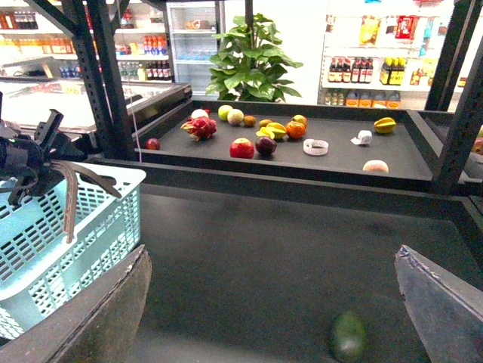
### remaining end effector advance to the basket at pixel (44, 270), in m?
0.227

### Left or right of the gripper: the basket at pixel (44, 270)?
left

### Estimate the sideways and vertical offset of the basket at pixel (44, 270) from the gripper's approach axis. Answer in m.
left by 0.288 / down by 0.244

